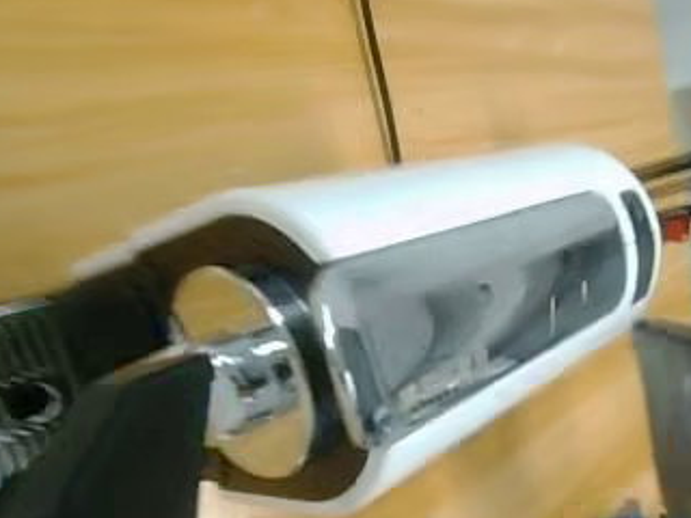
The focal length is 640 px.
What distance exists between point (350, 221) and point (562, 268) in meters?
0.090

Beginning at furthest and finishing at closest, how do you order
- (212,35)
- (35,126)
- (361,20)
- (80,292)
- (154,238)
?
(361,20) > (212,35) > (35,126) > (80,292) > (154,238)

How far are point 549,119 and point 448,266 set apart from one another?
545 millimetres

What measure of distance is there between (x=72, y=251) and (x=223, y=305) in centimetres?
17.9

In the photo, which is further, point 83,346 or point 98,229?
point 98,229

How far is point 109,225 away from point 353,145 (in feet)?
0.625

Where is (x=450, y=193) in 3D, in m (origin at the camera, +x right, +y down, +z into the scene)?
(0.033, -0.020, 0.206)

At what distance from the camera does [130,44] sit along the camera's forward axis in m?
0.376

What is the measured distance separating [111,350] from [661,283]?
0.773 m

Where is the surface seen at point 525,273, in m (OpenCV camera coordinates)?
(0.059, 0.004, 0.210)

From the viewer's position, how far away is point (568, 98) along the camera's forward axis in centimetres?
71.4

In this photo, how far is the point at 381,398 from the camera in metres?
0.163

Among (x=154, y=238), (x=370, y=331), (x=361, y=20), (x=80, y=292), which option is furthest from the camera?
(x=361, y=20)

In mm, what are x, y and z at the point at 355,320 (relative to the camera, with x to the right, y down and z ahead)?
(2, 15, 161)

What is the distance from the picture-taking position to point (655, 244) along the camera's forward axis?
27.6cm

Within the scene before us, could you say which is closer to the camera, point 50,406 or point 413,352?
point 413,352

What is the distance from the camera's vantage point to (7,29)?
336mm

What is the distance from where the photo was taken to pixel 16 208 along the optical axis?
12.59 inches

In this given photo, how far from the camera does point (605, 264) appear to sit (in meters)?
0.244

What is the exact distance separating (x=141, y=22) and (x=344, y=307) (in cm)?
28.0

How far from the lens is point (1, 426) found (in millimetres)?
272

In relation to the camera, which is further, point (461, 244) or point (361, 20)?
point (361, 20)

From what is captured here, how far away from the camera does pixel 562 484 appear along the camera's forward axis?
0.612m
